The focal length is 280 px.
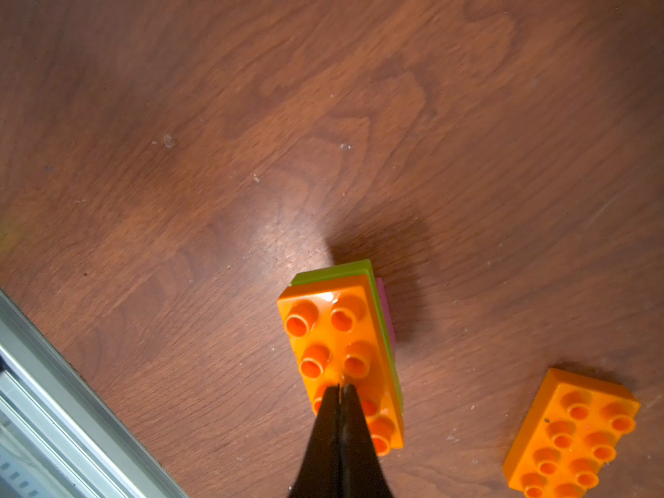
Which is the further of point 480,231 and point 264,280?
point 264,280

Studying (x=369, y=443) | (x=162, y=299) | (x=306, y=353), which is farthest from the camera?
(x=162, y=299)

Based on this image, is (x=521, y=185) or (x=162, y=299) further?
(x=162, y=299)

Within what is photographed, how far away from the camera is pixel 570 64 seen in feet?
0.30

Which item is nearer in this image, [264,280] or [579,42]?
[579,42]

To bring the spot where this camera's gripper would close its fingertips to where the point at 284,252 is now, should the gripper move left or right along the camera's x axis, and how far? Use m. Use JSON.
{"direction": "left", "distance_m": 0.027}

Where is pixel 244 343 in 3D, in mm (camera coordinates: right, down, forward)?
(-49, 49, 159)

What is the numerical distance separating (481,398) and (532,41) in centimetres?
14.3

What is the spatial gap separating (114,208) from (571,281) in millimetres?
217

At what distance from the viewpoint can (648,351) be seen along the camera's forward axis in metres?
0.11

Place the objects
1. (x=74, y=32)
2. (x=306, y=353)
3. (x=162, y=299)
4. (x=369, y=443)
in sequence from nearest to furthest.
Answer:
(x=369, y=443)
(x=306, y=353)
(x=74, y=32)
(x=162, y=299)

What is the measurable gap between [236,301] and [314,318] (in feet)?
0.23

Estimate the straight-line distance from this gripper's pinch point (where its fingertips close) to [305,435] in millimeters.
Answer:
97

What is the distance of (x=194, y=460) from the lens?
0.20 meters

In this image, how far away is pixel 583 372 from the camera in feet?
0.40

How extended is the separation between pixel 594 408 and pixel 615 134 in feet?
0.35

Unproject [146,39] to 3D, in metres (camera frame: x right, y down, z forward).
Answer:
(-0.077, -0.082, 0.119)

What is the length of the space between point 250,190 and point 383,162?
62 mm

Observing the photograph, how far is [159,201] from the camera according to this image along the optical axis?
0.466 ft

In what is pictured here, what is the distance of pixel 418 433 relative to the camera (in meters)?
0.15

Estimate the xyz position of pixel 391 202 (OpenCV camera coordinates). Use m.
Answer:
(0.025, -0.019, 0.117)

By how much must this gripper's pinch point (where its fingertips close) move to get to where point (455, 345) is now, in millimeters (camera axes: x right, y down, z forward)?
(54, -6, 36)

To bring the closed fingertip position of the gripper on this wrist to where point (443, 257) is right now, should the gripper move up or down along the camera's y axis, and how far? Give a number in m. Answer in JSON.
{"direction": "up", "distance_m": 0.046}

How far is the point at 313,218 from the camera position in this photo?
0.13 m

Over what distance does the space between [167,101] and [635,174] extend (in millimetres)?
188

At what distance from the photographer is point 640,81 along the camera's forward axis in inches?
3.47

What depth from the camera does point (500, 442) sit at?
143mm
